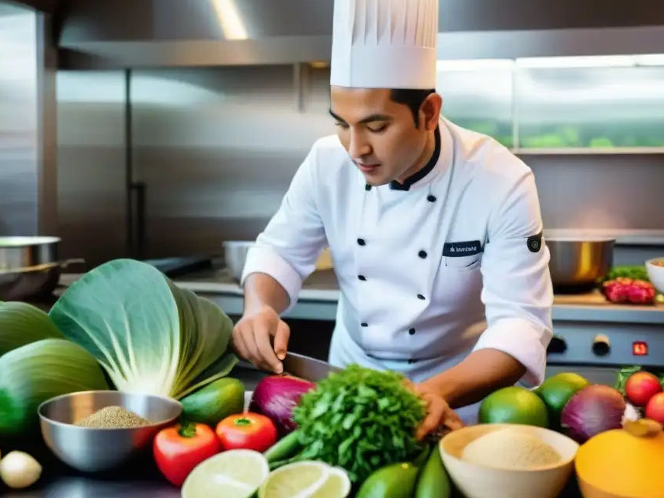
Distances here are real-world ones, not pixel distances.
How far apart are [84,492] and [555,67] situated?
3.54 meters

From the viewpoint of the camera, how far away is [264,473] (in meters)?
1.18

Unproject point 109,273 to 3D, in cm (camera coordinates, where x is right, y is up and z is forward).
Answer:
(-43, -5, 161)

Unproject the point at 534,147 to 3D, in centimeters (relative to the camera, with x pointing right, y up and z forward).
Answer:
(101, 51, 418)

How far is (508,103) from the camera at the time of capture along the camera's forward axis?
4.29 m

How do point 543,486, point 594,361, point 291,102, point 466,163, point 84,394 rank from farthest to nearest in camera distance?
point 291,102
point 594,361
point 466,163
point 84,394
point 543,486

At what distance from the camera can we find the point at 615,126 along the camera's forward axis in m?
4.29

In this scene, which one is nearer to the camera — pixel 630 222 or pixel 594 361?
pixel 594 361

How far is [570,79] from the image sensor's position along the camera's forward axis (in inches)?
170

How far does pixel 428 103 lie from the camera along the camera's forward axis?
1.76m

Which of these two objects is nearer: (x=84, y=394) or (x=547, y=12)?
(x=84, y=394)

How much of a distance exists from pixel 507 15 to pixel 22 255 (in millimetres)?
2099

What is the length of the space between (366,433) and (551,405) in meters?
0.43

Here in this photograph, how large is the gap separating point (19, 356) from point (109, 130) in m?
2.96

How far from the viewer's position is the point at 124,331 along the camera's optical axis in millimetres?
1553

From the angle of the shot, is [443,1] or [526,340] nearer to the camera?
[526,340]

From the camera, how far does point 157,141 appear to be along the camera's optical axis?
4345mm

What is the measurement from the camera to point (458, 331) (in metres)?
2.26

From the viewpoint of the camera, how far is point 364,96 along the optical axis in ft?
5.36

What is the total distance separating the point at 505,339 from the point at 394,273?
499mm

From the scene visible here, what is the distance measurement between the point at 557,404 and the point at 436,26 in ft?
3.06

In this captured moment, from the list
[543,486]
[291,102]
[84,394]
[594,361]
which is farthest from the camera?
[291,102]

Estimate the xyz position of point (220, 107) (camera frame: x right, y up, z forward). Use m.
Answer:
(-0.57, 0.72, 4.26)
